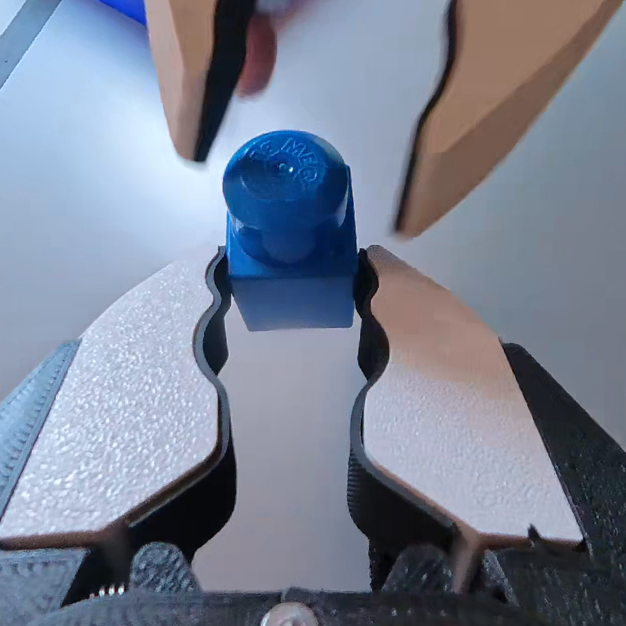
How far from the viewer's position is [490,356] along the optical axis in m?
0.09

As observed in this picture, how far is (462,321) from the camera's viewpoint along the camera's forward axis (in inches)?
3.98

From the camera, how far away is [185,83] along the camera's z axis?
0.09m

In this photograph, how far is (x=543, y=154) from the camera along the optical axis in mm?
209

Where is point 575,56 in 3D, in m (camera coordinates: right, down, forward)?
(0.042, -0.042, 0.082)

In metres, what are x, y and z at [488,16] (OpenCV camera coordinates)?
(0.028, -0.048, 0.080)

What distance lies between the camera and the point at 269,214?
0.335 ft

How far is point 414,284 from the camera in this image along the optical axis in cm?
11.1

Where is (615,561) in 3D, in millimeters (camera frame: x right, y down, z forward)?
(36, 29, 63)

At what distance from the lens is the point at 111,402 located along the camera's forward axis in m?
0.08

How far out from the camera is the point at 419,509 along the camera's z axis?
68mm

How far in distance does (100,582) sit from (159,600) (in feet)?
0.05

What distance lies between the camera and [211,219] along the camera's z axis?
9.94 inches

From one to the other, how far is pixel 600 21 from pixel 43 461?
106 millimetres
